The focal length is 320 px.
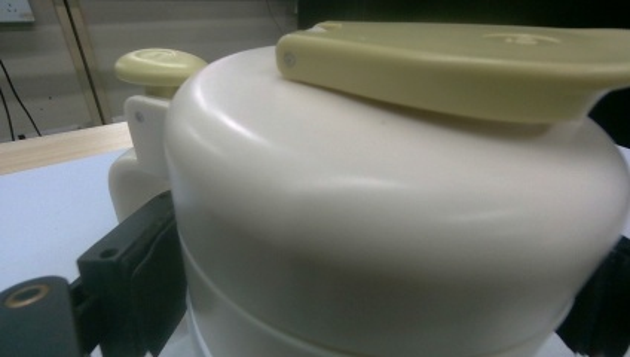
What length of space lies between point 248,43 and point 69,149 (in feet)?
4.127

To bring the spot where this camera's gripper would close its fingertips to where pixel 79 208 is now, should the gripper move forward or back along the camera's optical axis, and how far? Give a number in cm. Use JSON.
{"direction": "forward", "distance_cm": 7.7}

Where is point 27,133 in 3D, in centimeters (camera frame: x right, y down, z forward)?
(-94.7, -14.8, 105.6)

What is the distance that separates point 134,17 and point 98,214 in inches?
47.80

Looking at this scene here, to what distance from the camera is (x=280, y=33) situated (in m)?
1.477

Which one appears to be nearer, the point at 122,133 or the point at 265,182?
the point at 265,182

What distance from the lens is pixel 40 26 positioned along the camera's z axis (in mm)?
983

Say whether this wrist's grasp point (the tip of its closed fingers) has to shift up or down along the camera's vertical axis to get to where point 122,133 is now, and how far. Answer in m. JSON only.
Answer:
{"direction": "up", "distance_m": 0.051}

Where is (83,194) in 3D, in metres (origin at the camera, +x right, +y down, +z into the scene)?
(-0.145, 0.010, 0.201)

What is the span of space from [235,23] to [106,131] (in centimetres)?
118.4

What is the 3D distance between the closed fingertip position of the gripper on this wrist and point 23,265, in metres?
0.161

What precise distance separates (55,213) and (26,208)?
0.018m

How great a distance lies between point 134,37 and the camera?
1.151m

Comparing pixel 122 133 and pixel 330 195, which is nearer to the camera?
pixel 330 195

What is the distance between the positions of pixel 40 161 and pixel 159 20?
112.0 cm

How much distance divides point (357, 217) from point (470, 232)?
0.014 meters

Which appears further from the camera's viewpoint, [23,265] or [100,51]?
[100,51]

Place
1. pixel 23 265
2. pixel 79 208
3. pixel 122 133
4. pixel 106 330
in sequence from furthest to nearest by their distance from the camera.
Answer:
pixel 122 133, pixel 79 208, pixel 23 265, pixel 106 330

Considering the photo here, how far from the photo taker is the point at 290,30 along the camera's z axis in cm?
150.3

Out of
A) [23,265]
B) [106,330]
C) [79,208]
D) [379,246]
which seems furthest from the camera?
[79,208]

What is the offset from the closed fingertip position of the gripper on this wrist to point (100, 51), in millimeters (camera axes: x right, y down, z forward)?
(-754, -448, 999)

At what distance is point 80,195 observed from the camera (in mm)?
200

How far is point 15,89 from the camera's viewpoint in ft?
3.313

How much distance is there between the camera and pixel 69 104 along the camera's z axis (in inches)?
44.41

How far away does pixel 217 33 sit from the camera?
4.295ft

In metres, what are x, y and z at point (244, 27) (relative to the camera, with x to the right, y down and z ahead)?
(-0.294, -0.639, 1.361)

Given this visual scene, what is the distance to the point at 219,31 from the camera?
1308 millimetres
